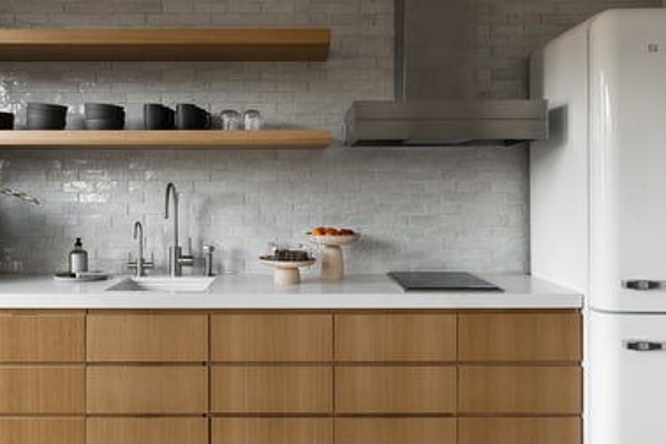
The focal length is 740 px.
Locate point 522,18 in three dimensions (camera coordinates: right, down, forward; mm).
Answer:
(902, -976, 3627)

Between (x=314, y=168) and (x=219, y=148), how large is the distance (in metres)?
0.47

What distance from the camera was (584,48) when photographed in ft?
9.50

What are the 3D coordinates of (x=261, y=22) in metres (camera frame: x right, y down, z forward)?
(-0.34, -0.95, 3.50)

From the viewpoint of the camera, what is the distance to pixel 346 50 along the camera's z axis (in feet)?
11.6

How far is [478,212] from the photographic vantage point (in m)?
3.60

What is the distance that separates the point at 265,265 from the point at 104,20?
4.60ft

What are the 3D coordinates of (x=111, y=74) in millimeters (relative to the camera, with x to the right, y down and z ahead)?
(-1061, -706, 3461)

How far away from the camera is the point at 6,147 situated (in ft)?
10.5

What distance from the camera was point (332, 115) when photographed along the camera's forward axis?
3.55 metres

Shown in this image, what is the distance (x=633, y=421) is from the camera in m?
2.81

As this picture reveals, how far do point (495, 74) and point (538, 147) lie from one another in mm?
447

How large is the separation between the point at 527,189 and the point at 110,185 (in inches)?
78.8

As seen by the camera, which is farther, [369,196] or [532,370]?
[369,196]

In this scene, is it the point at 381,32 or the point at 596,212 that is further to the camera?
the point at 381,32

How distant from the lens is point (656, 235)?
278 cm

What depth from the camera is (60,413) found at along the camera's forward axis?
2770 millimetres

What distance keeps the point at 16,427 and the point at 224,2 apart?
2.10 m

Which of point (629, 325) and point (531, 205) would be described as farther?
point (531, 205)

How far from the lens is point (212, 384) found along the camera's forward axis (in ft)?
9.25

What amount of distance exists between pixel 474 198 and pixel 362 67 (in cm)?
83
